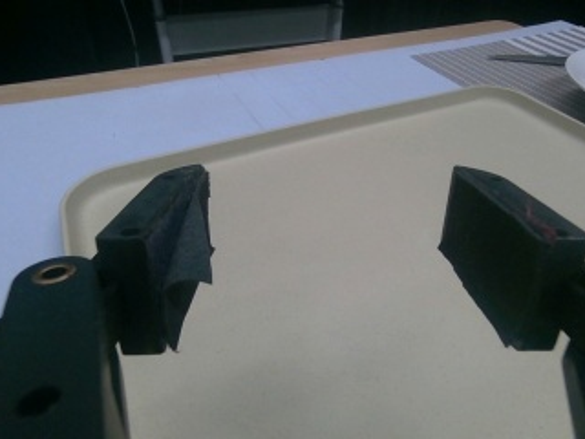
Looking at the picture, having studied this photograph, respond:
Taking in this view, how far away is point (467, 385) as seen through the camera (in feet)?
0.546

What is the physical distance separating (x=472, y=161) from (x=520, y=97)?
11.4cm

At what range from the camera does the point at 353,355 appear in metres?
0.177

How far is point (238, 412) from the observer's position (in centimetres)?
15.9

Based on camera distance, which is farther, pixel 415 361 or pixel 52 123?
pixel 52 123

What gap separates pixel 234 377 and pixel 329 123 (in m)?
0.208

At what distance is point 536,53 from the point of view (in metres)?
0.467

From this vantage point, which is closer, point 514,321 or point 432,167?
point 514,321

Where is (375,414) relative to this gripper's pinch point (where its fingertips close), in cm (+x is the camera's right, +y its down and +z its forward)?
(2.5, 8.3, 5.0)

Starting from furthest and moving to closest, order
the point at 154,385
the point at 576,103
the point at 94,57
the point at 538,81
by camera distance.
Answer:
the point at 94,57
the point at 538,81
the point at 576,103
the point at 154,385

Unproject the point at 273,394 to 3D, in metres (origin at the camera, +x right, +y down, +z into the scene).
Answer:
(-0.008, 0.072, 0.164)

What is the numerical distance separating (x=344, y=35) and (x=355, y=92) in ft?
4.927

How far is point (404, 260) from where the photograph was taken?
0.719 ft

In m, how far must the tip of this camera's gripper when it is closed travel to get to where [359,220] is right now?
0.140

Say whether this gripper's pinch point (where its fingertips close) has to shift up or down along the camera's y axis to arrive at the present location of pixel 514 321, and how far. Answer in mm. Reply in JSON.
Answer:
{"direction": "down", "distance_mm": 25}

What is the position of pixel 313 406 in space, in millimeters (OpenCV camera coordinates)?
(9, 76, 160)

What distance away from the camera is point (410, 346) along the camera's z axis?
0.591 ft

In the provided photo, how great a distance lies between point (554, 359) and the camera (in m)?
0.176

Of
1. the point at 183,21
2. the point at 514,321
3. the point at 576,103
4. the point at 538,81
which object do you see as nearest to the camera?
the point at 514,321

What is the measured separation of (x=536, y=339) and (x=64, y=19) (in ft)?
5.519

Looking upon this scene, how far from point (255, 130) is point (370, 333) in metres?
0.202

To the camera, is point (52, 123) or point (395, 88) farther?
point (395, 88)

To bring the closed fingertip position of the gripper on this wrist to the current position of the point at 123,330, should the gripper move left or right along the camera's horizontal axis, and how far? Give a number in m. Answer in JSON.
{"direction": "left", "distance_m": 0.042}

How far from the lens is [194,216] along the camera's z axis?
9.7 cm

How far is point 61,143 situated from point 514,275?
1.083 ft

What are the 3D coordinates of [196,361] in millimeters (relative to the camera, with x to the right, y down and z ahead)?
(-42, 62, 175)

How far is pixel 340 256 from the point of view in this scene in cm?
22.1
